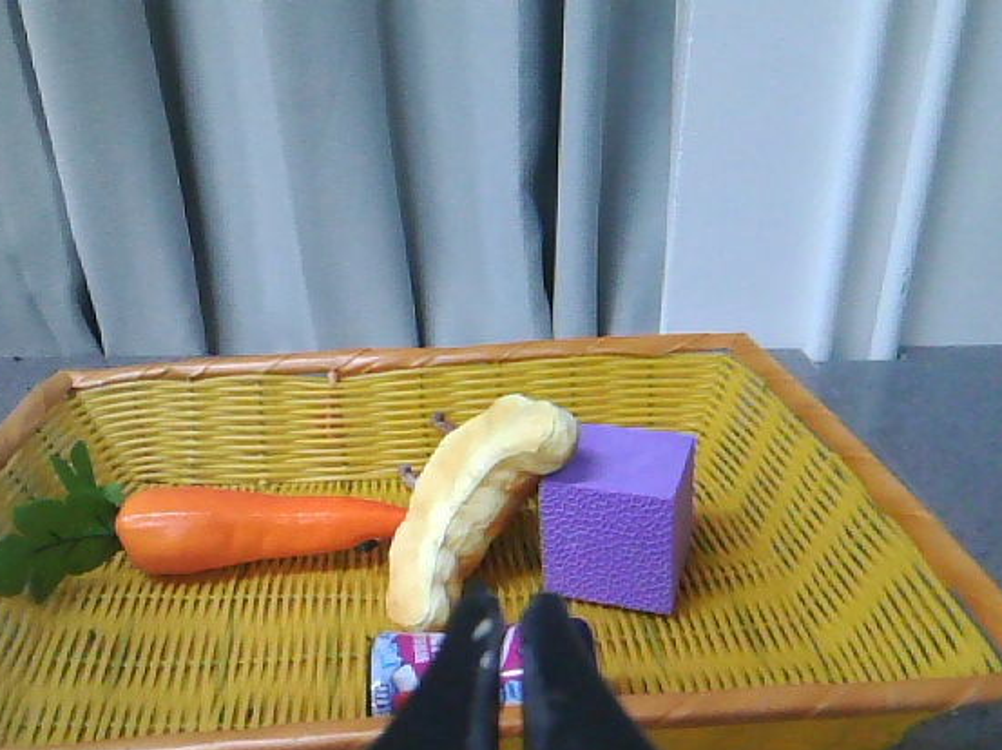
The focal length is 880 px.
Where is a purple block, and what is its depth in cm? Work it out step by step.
Position in the image: (616, 506)
Endpoints: (606, 604), (624, 429)
Size in pixels = sqrt((624 - 606)^2 + (604 - 429)^2) = 176 px
Physical size ≈ 8.1 cm
Depth = focal length * physical size / size in pixels = 880 * 8.1 / 176 = 40.5 cm
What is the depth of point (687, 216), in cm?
65.5
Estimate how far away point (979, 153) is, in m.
0.63
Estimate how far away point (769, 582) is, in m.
0.41
